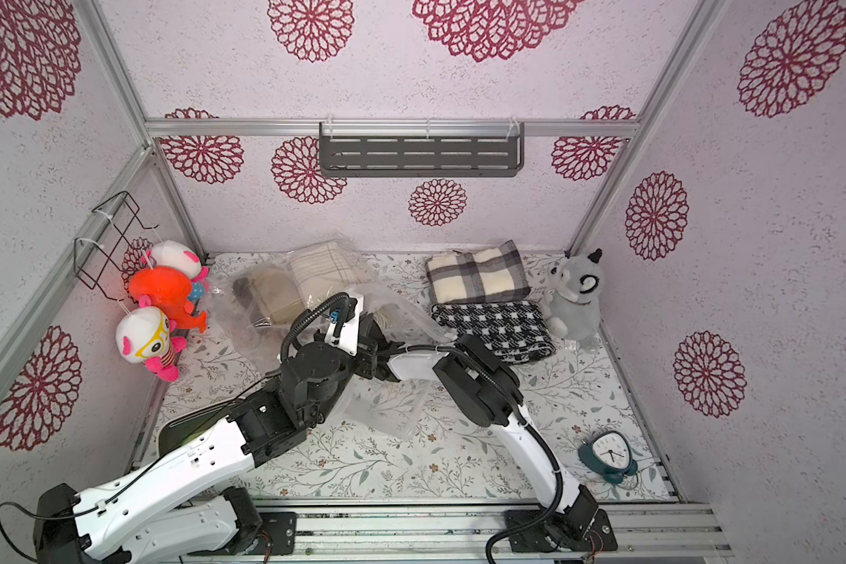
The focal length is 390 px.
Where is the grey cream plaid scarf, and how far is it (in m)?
(497, 272), 1.101 m
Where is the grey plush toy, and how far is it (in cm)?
(570, 303), 96.2 cm
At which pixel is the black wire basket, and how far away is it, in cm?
(100, 251), 76.6 cm
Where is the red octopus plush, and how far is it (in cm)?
(168, 290), 89.6 cm
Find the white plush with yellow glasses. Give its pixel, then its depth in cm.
(145, 335), 81.4 cm
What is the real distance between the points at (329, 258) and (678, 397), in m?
0.902
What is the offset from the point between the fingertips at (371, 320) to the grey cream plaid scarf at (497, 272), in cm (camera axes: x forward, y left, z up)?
41.8, -35.4, 10.3
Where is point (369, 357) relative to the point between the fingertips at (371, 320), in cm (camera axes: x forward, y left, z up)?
-10.2, 0.2, -4.7
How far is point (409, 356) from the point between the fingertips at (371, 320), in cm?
12.6
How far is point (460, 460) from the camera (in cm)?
84.6
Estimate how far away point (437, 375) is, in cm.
64.5
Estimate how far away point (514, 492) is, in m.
0.808
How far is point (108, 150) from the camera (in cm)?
83.9
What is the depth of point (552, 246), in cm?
126.3
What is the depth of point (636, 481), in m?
0.797
